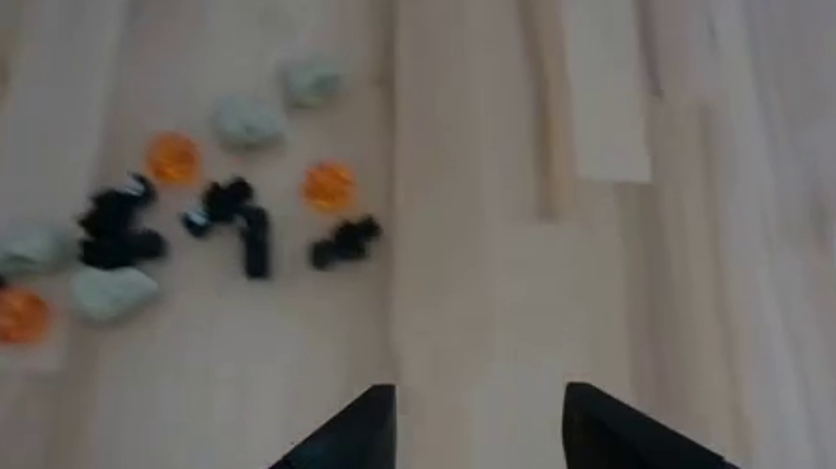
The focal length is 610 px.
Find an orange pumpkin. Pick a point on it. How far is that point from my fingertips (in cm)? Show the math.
Where the fingertips would meet: at (473, 410), depth ≈ 10.9 cm
Orange pumpkin: at (13, 309), depth ≈ 24.9 cm
Forward = object depth − fingertip depth = 24.9 − 10.9 = 14.0 cm
Right of the fingertips ≈ -17.5 cm
Down from the fingertips ≈ -1.7 cm
Distance = √(forward² + right² + down²) = √(14.0² + (-17.5)² + (-1.7)²) = 22.5 cm
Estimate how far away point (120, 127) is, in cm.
28.4
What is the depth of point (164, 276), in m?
0.267
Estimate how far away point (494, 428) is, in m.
0.266
